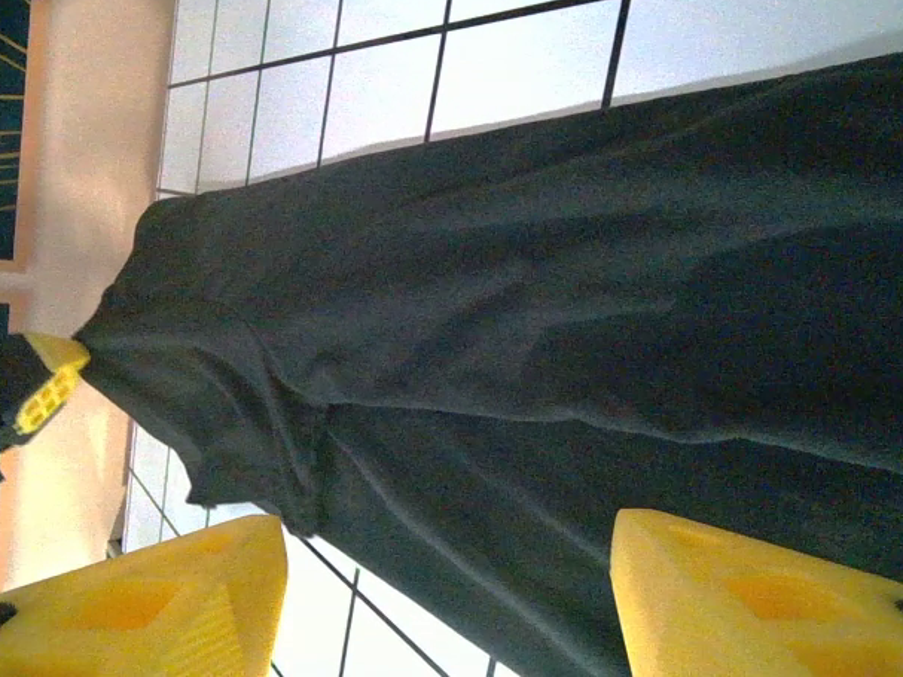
The estimated depth of the black cloth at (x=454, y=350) from the camera is 25 centimeters.
